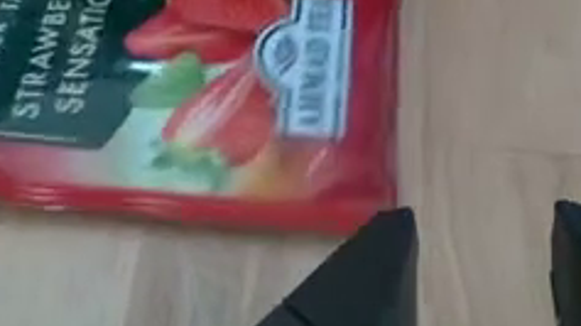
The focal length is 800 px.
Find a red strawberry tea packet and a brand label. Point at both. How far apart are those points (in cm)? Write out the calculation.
Red strawberry tea packet: pixel (177, 94), depth ≈ 14.4 cm
Brand label: pixel (307, 42), depth ≈ 15.5 cm
Offset in the image plane ≈ 2.4 cm
Depth offset = 15.5 − 14.4 = 1.1 cm
Straight-line distance = √(offset in the image plane² + depth offset²) = √(2.4² + 1.1²) = 2.6 cm
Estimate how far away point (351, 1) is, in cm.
16.2
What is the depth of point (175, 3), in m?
0.15
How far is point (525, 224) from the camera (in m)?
0.14
